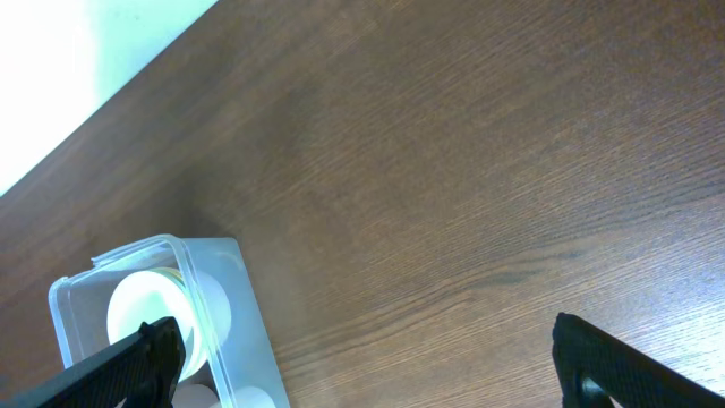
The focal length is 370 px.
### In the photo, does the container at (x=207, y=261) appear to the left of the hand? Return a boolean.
true

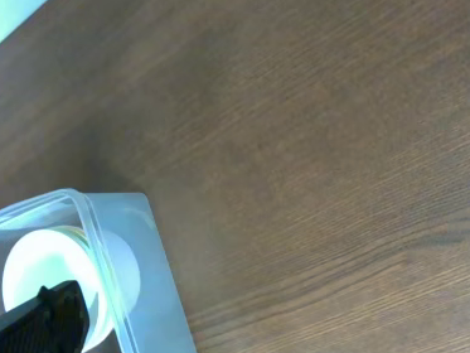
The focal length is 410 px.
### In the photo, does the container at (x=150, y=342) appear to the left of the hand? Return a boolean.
true

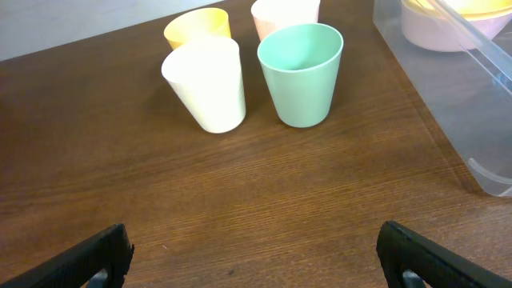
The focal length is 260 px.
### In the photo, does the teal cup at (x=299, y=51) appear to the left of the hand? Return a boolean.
false

